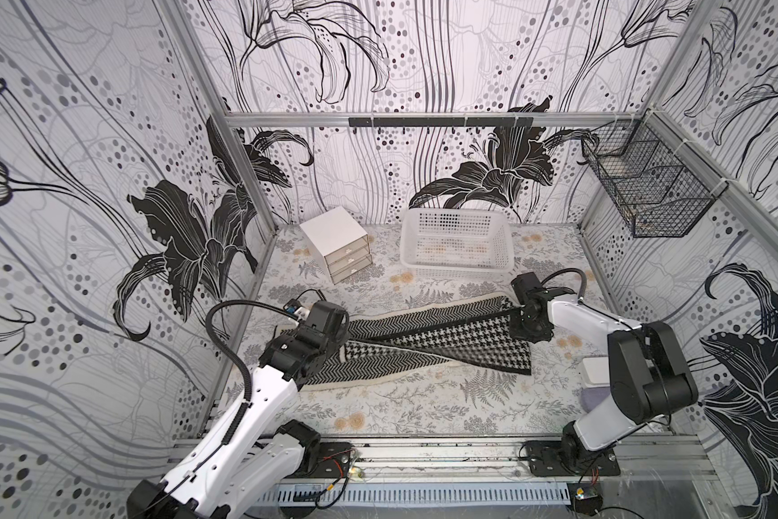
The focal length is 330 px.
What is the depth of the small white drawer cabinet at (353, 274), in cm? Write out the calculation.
Endpoints: (334, 284), (372, 263)
Real size ≈ 14.9 cm
Size in pixels = √((372 − 334)² + (284 − 263)²) = 43 px
Distance from the camera = focal length × real size ÷ size in pixels = 330 × 14.9 ÷ 43 = 114.3 cm
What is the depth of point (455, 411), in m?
0.822
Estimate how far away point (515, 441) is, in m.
0.786
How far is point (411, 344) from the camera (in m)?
0.926
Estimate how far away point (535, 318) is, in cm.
71.7
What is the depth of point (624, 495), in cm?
70.4
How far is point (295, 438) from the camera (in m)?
0.644
